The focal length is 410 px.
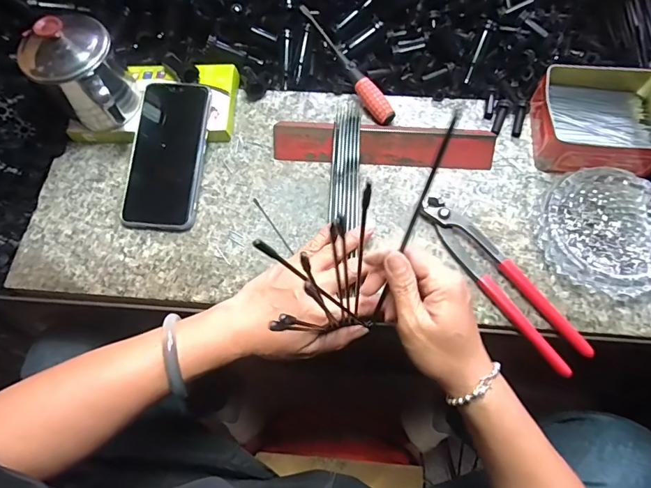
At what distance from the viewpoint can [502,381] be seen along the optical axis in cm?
30.1

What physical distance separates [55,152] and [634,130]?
630mm

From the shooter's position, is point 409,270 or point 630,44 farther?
point 630,44

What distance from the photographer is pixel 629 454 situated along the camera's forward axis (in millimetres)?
394

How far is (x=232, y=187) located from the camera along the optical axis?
439 mm

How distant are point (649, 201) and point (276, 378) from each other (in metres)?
0.688

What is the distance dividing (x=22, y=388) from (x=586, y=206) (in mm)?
504

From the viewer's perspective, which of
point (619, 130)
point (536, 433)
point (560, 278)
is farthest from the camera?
point (619, 130)

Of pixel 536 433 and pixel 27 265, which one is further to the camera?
pixel 27 265

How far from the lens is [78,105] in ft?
1.438

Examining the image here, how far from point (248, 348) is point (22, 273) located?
25.2 cm

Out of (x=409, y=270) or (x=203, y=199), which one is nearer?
(x=409, y=270)

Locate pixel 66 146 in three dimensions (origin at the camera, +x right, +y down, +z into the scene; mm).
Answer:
(-292, -111, 473)

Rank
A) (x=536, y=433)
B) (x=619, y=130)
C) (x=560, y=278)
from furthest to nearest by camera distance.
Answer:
(x=619, y=130)
(x=560, y=278)
(x=536, y=433)

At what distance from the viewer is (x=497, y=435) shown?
28.1 cm

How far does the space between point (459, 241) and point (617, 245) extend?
0.145 meters

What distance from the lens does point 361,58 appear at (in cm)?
47.2

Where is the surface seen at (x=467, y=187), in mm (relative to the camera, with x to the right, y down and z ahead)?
(148, -60, 423)

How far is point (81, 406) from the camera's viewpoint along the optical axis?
0.967ft

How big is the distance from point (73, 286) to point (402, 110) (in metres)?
0.391

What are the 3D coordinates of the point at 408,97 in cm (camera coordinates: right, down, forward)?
(9.7, -17.1, 47.3)

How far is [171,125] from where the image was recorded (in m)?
0.511

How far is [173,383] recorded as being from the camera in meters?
0.329
